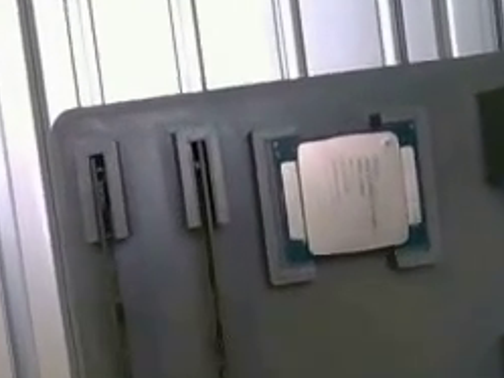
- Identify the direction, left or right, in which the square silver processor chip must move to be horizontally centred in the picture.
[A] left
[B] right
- A
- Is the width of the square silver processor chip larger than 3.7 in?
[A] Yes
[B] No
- B
